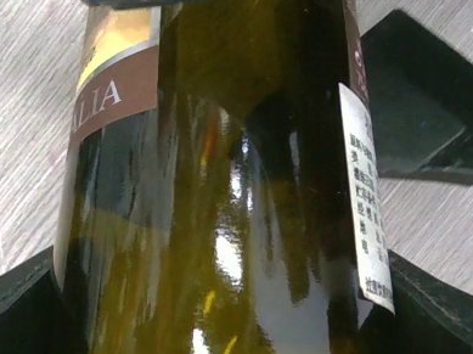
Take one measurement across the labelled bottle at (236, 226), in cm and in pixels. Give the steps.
Actual span ≈ 6.2 cm
Endpoints: (60, 226), (381, 226)
Apparent span = 381 − 60 = 321 px
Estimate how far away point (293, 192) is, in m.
0.091
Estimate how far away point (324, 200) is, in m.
0.093
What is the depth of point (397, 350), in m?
0.098
